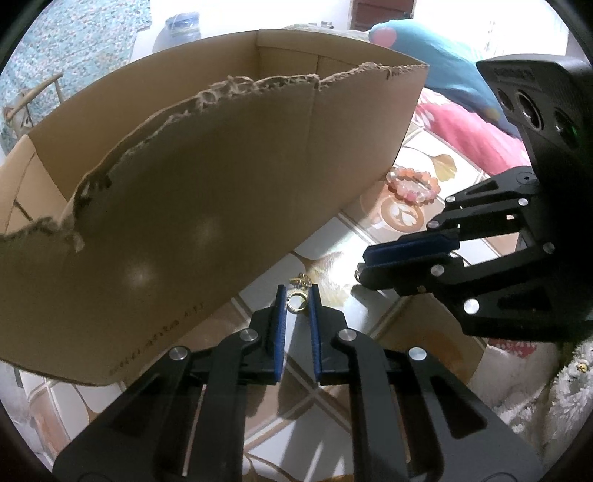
**Question:** What's the depth of the point at (475, 262) in this frame?
**Answer:** 0.15 m.

**Question:** Tell me how far into the scene the point at (482, 257) sits, measured from the camera.
**Answer:** 0.15 m.

**Question:** How far do you reckon the point at (422, 184) is from the point at (287, 172)?
**Answer:** 0.17 m.

**Question:** For this image, is the camera closer to the point at (287, 172) or not, when compared with the point at (435, 107)? True or false?
**Answer:** True.

**Question:** Give me the direct distance from the point at (435, 107) to the point at (482, 257).
**Answer:** 0.28 m.

